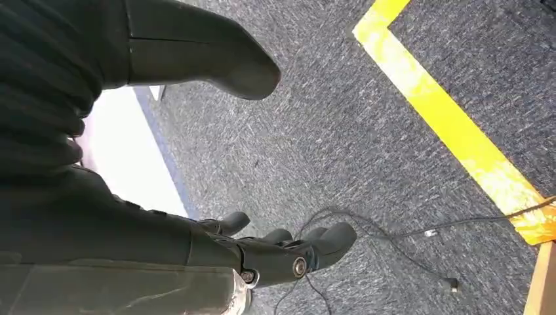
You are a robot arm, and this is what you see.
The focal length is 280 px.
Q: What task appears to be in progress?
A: No clear task is evident, as the robotic hand is open and not holding anything.
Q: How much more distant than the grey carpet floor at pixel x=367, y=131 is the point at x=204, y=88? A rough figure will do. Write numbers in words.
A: Five hundred twenty-seven millimetres.
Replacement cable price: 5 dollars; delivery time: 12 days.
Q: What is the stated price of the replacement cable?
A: 5 dollars
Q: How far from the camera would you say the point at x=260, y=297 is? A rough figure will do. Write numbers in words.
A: One thousand one hundred ninety-two millimetres.
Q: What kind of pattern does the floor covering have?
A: Mottled, with fine flecks
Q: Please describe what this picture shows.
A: The picture shows a dark robotic hand above a grey carpet with yellow tape and thin dark cables on it.
